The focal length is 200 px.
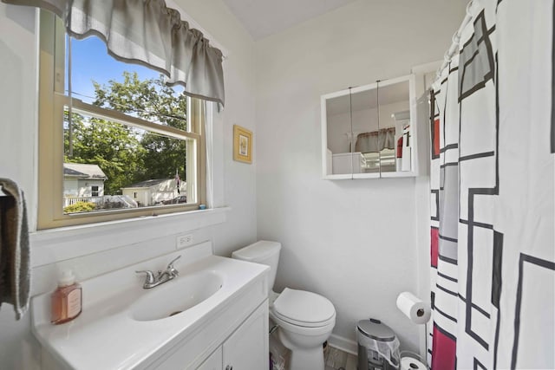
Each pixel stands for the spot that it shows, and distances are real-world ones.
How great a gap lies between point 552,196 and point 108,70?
154cm

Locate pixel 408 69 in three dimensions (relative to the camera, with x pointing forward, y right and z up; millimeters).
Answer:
(1321, 862, 762)

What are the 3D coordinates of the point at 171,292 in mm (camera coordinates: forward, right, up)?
(950, -505, -511)

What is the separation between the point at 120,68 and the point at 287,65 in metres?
1.22

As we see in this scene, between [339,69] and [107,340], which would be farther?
[339,69]

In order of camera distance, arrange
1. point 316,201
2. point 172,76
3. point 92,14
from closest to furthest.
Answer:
point 92,14
point 172,76
point 316,201

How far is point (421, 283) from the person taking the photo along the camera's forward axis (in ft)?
4.16

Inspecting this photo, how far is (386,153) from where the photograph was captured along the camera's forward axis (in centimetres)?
135

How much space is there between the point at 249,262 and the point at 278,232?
0.54 meters

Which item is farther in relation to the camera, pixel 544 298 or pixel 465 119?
pixel 465 119

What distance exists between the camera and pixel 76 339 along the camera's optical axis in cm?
60

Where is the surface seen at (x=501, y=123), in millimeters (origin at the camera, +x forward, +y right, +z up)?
(445, 499, 137)

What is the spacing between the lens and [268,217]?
179 centimetres

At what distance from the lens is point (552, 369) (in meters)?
0.33

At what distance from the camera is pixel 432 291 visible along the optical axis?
1114 millimetres

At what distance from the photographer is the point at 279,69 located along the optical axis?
176 centimetres

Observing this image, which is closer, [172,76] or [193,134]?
[172,76]

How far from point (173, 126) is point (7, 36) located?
25.8 inches

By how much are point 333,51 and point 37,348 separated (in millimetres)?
2194

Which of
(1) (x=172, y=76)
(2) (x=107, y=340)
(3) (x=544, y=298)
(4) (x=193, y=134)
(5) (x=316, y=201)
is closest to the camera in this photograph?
(3) (x=544, y=298)

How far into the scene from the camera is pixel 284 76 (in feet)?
5.70

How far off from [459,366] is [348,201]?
38.1 inches

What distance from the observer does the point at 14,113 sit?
0.65 m
